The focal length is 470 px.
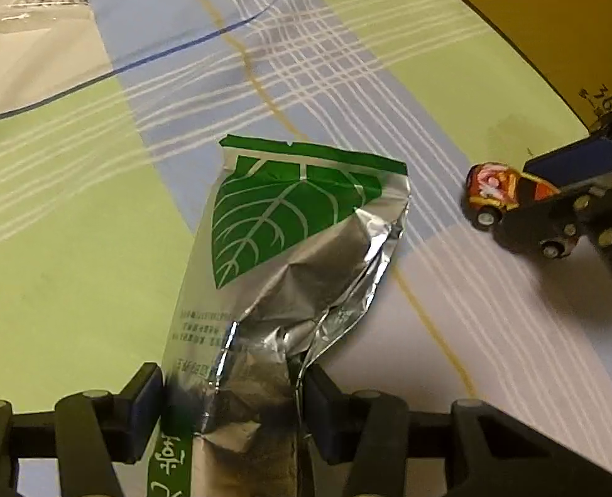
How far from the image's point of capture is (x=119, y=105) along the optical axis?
0.765 ft

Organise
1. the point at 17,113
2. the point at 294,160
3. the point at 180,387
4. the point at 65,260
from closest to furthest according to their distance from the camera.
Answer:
the point at 180,387
the point at 294,160
the point at 65,260
the point at 17,113

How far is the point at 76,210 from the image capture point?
0.21 meters

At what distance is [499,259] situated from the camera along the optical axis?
0.732 feet

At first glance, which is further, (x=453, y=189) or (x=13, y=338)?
(x=453, y=189)

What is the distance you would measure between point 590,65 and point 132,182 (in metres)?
0.28

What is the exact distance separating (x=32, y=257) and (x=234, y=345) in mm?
129

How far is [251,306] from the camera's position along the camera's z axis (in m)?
0.14

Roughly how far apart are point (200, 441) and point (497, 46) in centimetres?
30.4

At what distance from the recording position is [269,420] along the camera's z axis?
0.425 ft

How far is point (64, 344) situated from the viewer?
0.18m

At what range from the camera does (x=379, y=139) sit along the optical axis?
0.797ft

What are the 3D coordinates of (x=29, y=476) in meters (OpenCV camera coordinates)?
(-0.114, 0.098, 0.157)

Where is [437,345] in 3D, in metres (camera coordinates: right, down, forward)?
(0.060, 0.043, 0.203)

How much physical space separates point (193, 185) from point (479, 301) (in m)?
0.15

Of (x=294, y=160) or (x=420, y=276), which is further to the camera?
(x=420, y=276)

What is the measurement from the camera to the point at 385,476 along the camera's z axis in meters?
0.07

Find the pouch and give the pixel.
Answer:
[283, 264]
